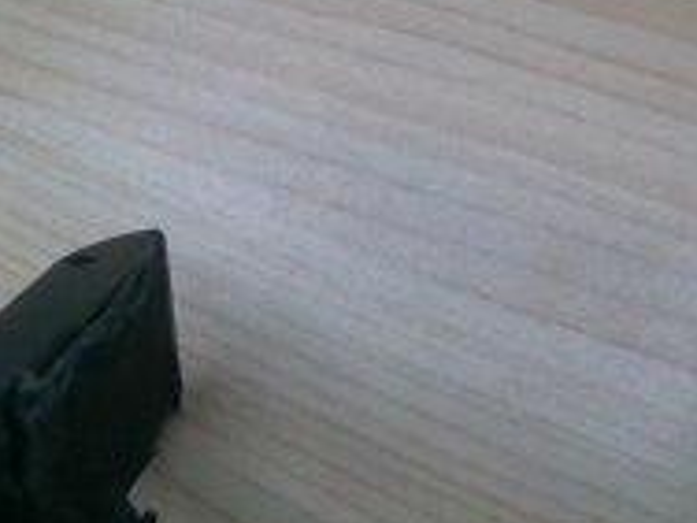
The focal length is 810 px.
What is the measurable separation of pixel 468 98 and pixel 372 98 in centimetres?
1.5

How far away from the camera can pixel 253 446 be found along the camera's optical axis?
0.338 feet

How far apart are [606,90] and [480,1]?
0.087 feet

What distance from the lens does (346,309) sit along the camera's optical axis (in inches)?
4.32

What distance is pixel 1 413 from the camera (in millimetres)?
61

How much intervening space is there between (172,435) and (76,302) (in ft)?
0.12

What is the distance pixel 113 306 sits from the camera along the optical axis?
2.96 inches

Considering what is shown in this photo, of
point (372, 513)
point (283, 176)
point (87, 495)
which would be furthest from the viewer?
point (283, 176)

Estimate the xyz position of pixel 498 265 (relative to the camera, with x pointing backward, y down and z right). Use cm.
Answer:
(-11.1, 0.0, 2.1)

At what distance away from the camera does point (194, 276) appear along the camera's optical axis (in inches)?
4.49

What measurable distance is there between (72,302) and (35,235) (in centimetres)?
5.0

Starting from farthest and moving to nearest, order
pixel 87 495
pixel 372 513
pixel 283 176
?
1. pixel 283 176
2. pixel 372 513
3. pixel 87 495

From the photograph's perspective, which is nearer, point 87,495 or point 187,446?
point 87,495

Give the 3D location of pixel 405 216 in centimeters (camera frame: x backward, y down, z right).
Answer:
(-11.5, -0.6, 0.8)

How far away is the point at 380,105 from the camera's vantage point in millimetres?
124

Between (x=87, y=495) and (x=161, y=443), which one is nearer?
(x=87, y=495)

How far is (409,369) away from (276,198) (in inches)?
1.26

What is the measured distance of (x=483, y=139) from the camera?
119 mm

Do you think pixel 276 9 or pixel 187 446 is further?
pixel 276 9

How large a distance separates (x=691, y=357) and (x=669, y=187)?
0.03 meters

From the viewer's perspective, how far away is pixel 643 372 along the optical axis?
4.03 inches

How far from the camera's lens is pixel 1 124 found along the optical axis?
5.03 inches

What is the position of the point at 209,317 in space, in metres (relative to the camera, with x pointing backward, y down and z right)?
(-0.111, 0.007, -0.018)
